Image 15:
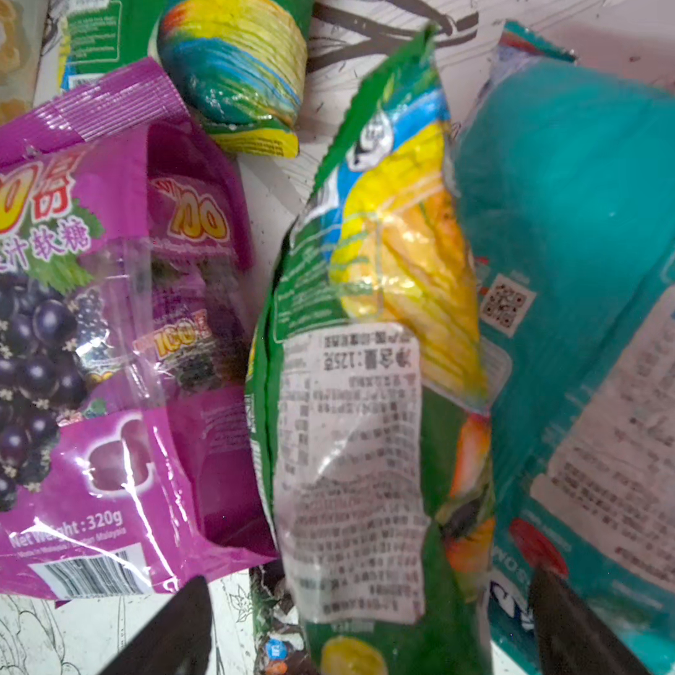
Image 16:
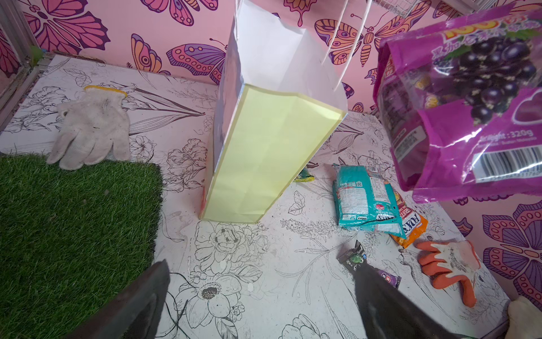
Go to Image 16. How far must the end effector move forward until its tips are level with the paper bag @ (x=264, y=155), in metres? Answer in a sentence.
Moving straight along its axis, the tool tip reaches the level of the paper bag @ (x=264, y=155) after 0.140 metres.
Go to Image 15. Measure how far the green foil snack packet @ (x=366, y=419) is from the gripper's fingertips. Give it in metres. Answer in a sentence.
The green foil snack packet @ (x=366, y=419) sits 0.040 metres from the gripper's fingertips.
